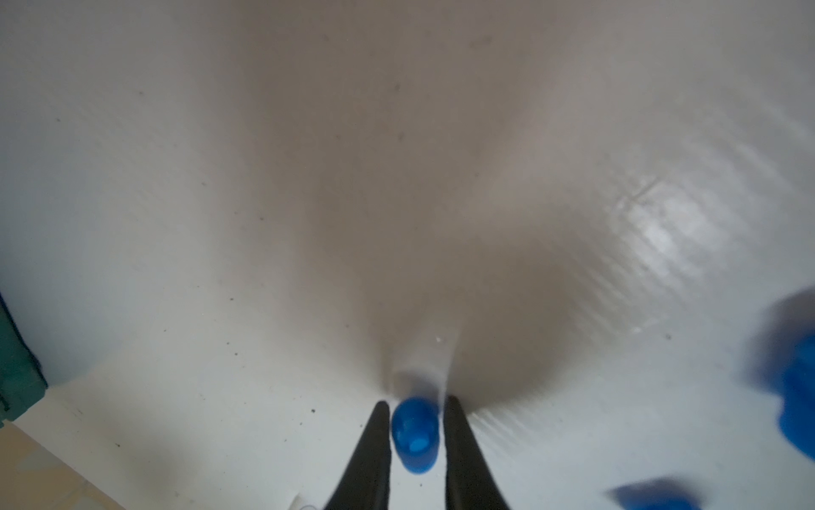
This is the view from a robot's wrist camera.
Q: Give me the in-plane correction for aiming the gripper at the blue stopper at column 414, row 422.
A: The lateral and vertical move bringing the gripper in line with the blue stopper at column 414, row 422 is 0.001 meters to the left and 0.008 meters down.
